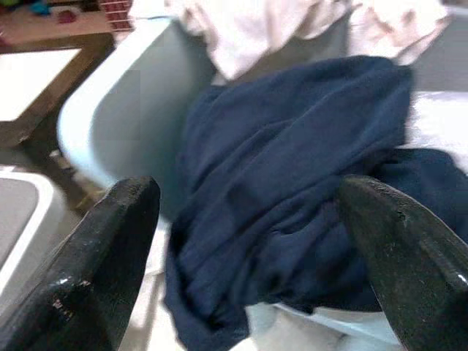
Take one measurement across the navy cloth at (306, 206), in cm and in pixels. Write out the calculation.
Physical span ≈ 15.5 cm
Edge pixels: (272, 75), (333, 307)
Span in pixels = √((333 - 272)² + (307 - 75)²) = 240 px
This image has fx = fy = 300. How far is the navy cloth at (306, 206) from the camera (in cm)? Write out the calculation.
Depth = focal length × physical span / span in pixels = 300 × 15.5 / 240 = 19.4 cm
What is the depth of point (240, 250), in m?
0.167
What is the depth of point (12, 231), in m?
0.414
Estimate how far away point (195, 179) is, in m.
0.210
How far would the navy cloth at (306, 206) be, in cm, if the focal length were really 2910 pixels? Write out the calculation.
Depth = focal length × physical span / span in pixels = 2910 × 15.5 / 240 = 187.9 cm
